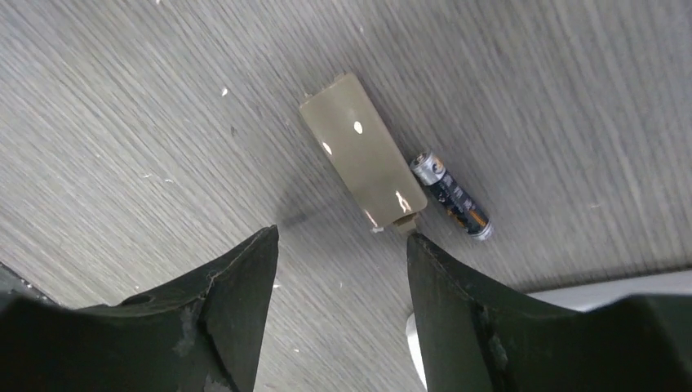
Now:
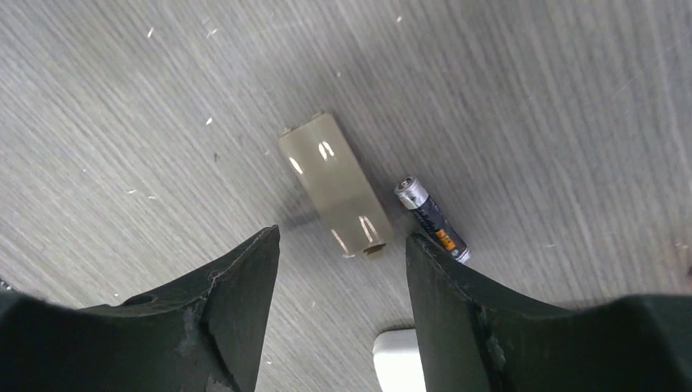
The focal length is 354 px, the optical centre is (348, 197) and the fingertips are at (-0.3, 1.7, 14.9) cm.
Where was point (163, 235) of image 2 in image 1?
[182, 220]
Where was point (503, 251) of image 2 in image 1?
[543, 215]
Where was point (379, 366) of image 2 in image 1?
[413, 346]
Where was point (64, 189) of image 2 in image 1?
[79, 178]
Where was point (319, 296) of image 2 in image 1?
[347, 276]
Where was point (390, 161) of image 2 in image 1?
[419, 123]
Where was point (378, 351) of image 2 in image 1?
[411, 332]
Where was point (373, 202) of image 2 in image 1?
[403, 168]
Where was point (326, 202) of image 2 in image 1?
[352, 171]
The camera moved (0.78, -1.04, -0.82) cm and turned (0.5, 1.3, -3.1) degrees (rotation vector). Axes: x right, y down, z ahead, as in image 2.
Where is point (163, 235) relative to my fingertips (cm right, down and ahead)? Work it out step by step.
In image 1: (182, 220)
Lens distortion: small
Without the rotation = (182, 220) rotated by (-0.5, -1.3, 3.1) degrees = (171, 214)
Parallax in y = 214 − 235 = -21 px
Pixels from centre = 214 − 197 = 17 px
Depth = (focal length × move down − pixels from centre × move ahead) / parallax = (354 × (-1.04) − 17 × (-0.82)) / (-21) = (-368.16 − (-13.94)) / (-21) = -354.22 / (-21) = 16.9 cm
Right of the camera = (x − centre x) × depth / focal length = (163 − 348) × 16.9 / 354 = -8.8 cm
Down from the camera = (y − centre y) × depth / focal length = (235 − 197) × 16.9 / 354 = 1.8 cm
Offset = (right, down, depth) − fingertips = (-8.8, 1.8, 16.9) − (-0.3, 1.7, 14.9) = (-8.5, 0.1, 2.0) cm
Between the fingers? no
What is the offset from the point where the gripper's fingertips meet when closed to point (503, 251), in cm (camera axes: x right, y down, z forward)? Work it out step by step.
In image 1: (543, 215)
Lens distortion: small
Without the rotation = (543, 215) rotated by (-0.5, -1.3, 3.1) degrees = (531, 228)
Parallax in x = 531 − 503 = 28 px
Pixels from centre = 531 − 348 = 183 px
Depth = (focal length × move right − pixels from centre × move ahead) / parallax = (354 × 0.78 − 183 × (-0.82)) / 28 = (276.12 − (-150.06)) / 28 = 426.18 / 28 = 15.2 cm
Right of the camera = (x − centre x) × depth / focal length = (503 − 348) × 15.2 / 354 = 6.7 cm
Down from the camera = (y − centre y) × depth / focal length = (251 − 197) × 15.2 / 354 = 2.3 cm
Offset = (right, down, depth) − fingertips = (6.7, 2.3, 15.2) − (-0.3, 1.7, 14.9) = (7.0, 0.6, 0.3) cm
Between the fingers? no
